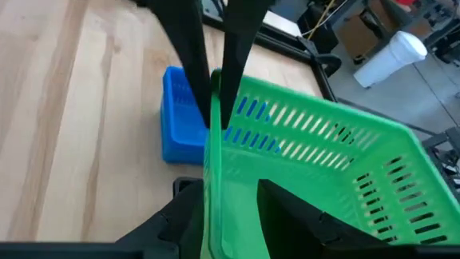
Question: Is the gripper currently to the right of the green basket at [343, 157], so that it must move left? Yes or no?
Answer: no

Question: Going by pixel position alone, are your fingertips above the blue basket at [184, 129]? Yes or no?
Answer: no

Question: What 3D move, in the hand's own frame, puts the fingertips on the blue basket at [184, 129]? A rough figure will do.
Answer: left 37 millimeters, down 51 millimeters, forward 254 millimeters

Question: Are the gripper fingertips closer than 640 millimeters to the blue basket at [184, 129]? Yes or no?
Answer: yes

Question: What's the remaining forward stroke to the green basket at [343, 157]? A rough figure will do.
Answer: 105 millimeters

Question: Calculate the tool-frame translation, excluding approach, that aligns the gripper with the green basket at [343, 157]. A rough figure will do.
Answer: right 110 millimeters, down 30 millimeters

